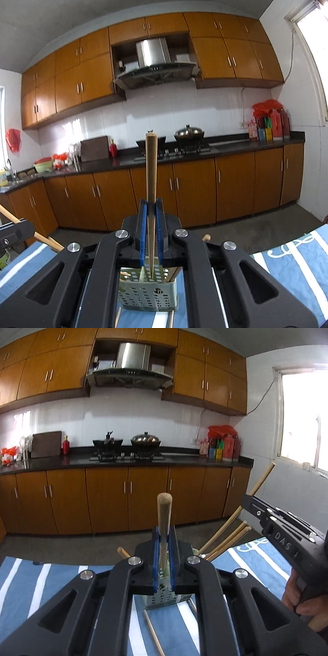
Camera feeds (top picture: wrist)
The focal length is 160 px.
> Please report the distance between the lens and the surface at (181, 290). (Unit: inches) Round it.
11 in
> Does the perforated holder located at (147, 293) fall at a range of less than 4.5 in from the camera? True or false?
false
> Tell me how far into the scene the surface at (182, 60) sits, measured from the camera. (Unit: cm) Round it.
167 cm
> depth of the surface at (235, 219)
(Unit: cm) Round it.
149 cm
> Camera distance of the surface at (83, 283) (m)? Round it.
0.05 m
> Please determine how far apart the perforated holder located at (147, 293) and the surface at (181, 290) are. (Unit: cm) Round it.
13 cm
